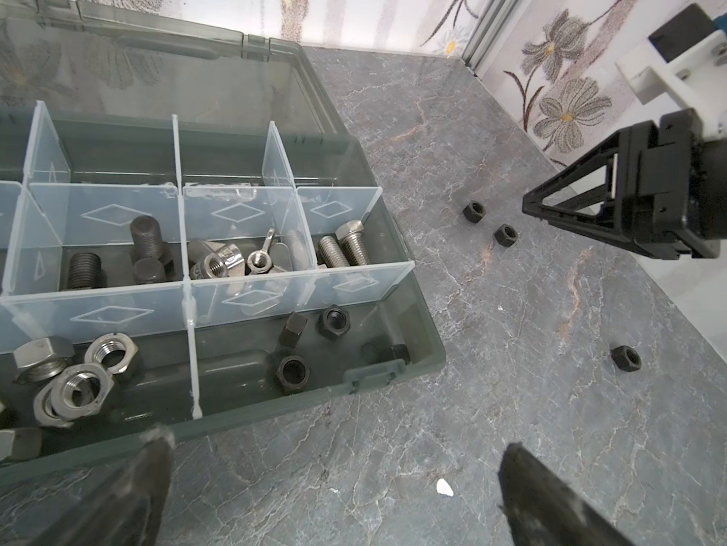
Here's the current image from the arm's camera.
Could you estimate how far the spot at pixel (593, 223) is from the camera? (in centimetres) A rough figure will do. Around 24 cm.
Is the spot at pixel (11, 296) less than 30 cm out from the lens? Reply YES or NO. YES
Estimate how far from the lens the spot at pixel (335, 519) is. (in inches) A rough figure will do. Approximately 8 in.
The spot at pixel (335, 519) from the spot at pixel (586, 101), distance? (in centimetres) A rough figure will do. ~65 cm
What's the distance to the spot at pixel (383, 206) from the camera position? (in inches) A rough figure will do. I'd say 10 in.
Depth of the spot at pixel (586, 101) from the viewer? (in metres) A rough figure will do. 0.56 m.
